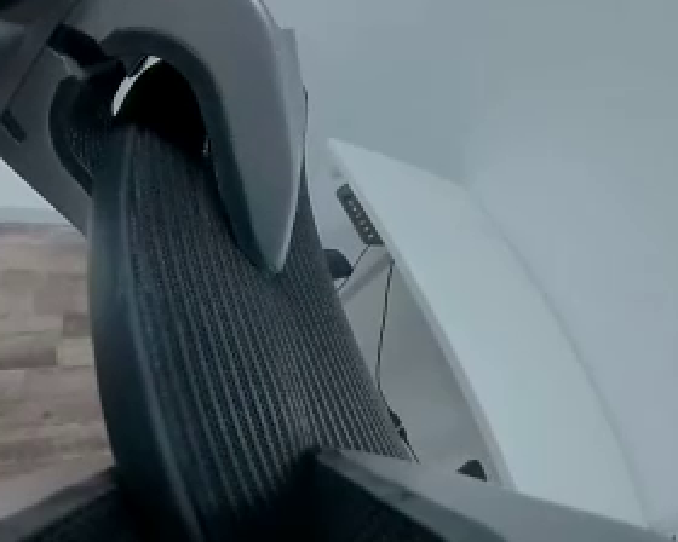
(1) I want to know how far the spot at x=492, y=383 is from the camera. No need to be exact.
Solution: Close to 59 centimetres.
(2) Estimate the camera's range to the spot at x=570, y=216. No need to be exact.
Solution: Its depth is about 99 centimetres.
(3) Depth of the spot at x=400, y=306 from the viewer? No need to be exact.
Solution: The spot at x=400, y=306 sits about 100 centimetres away.
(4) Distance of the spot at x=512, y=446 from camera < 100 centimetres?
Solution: Yes.
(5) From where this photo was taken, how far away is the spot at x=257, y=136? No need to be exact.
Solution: That's 9 centimetres.
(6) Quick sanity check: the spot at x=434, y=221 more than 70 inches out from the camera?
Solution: No.
